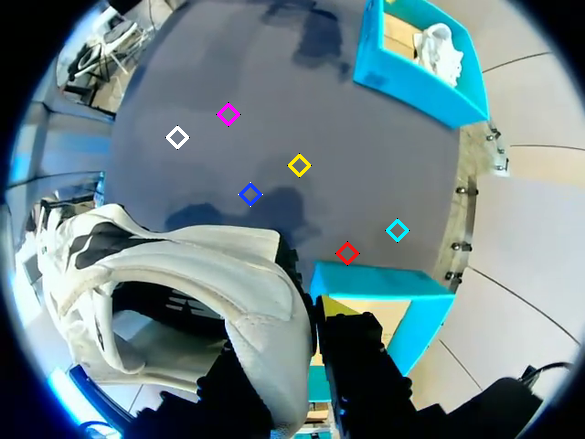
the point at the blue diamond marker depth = 365 millimeters.
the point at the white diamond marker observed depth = 322 millimeters.
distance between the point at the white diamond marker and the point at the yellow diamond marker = 282 millimeters.
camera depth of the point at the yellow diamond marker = 362 millimeters.
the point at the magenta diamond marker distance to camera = 326 millimeters.
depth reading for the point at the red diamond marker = 408 millimeters.
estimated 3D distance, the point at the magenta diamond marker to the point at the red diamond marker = 389 millimeters.
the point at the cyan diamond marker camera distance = 407 millimeters.
